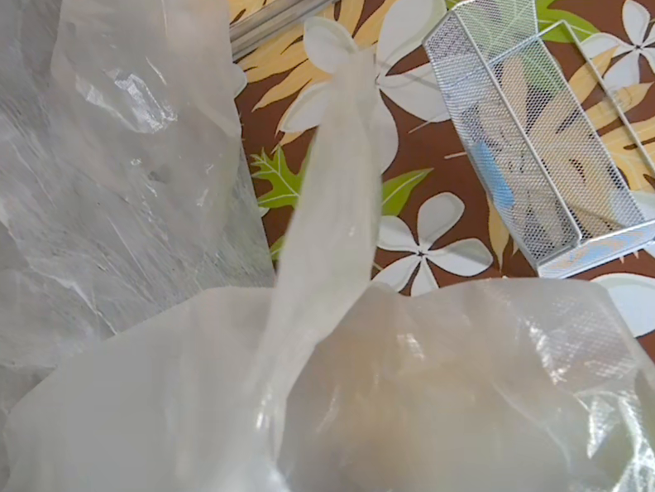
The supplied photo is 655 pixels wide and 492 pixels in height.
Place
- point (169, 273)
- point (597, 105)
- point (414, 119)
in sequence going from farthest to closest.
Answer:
point (414, 119), point (597, 105), point (169, 273)

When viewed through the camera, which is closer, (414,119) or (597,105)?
(597,105)

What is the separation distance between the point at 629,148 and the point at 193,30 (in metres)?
0.484

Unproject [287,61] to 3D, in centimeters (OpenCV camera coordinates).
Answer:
(-6.8, -25.8, 85.4)

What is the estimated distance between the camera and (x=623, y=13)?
0.730m

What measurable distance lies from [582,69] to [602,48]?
0.029 meters

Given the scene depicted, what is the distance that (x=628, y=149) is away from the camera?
0.699 m

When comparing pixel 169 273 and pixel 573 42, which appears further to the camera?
pixel 573 42

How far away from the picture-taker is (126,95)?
39.1 cm

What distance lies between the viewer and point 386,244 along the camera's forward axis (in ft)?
2.487

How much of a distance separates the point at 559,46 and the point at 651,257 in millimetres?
247

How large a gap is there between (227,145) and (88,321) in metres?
0.219

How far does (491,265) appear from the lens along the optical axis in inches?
28.28

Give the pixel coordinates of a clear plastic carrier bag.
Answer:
[393,443]

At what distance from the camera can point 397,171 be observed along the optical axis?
77.1 cm

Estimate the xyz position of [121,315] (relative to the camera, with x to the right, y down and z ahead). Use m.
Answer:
(-0.147, 0.047, 0.375)

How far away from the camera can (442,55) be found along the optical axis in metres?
0.671

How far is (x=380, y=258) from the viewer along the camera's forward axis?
75.6 centimetres
